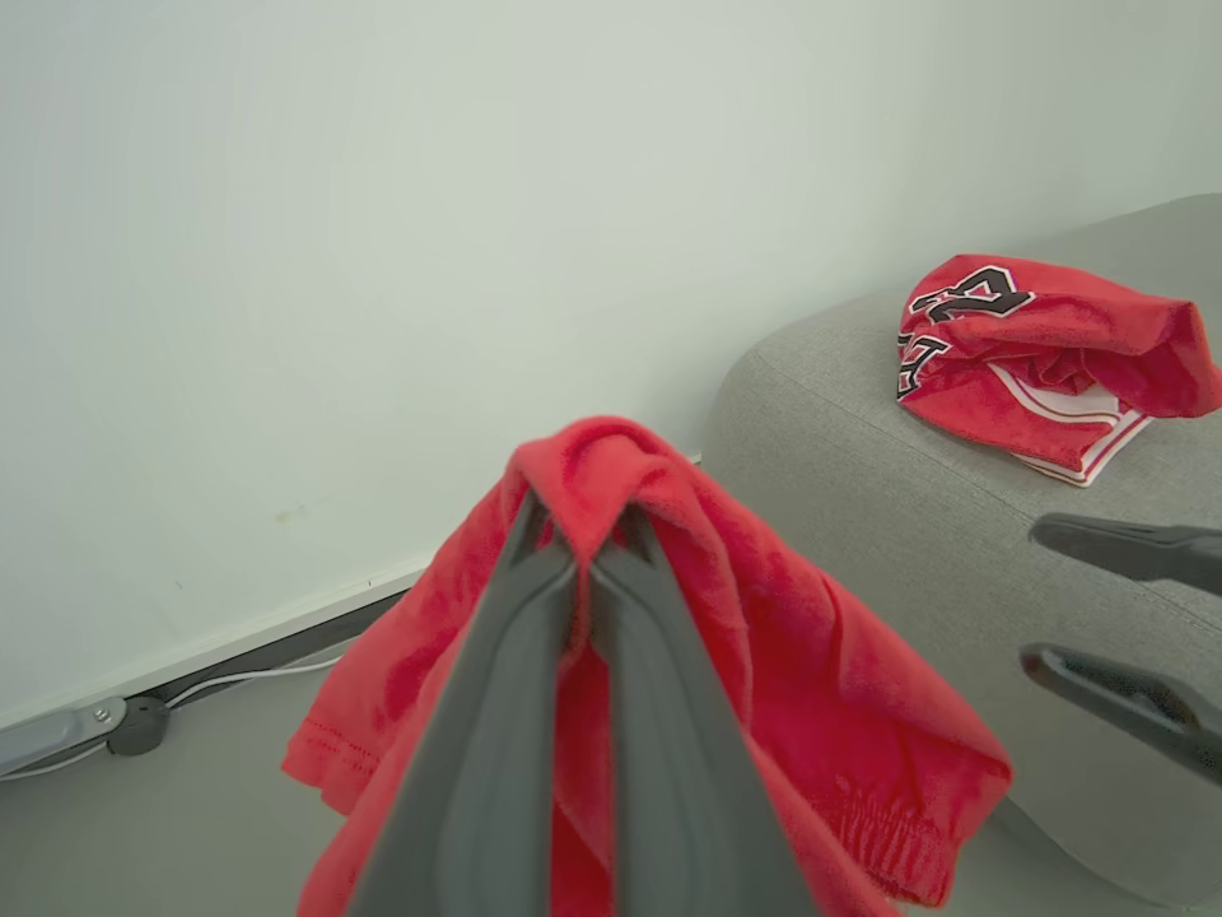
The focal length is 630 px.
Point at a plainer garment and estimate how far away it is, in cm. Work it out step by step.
Location: (1048, 358)
Edge pixels: (1035, 469), (1090, 274)
Apparent span = sqrt((1090 - 1035)**2 + (469 - 274)**2) = 203 px
Actual span ~ 13.9 cm
Depth = focal length * actual span / apparent span = 630 * 13.9 / 203 = 43.1 cm
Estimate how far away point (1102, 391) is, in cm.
42.0
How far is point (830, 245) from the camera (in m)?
0.747
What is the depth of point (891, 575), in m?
0.480
